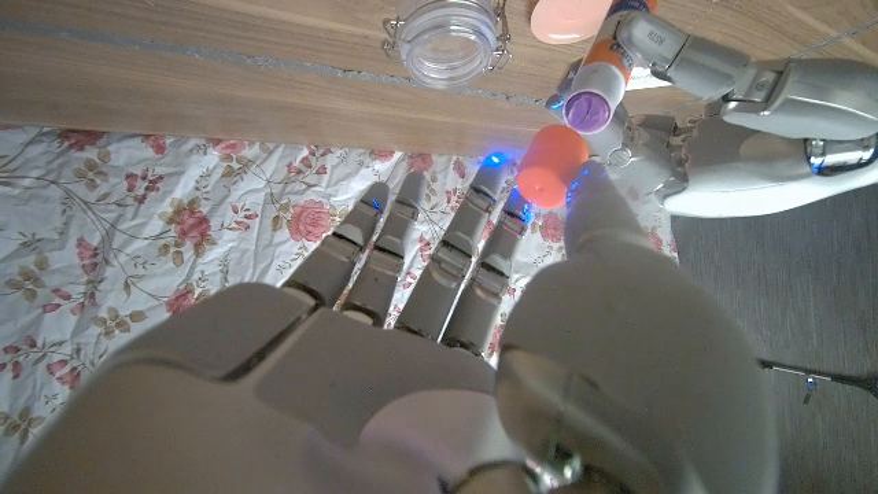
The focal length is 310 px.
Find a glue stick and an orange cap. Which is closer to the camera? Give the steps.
Glue stick: pixel (604, 74), depth: about 15.5 cm
Orange cap: pixel (548, 165), depth: about 12.4 cm
Comparison: 12.4 < 15.5
Answer: orange cap
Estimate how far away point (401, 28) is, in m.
0.22
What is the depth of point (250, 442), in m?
0.05
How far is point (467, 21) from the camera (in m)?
0.21
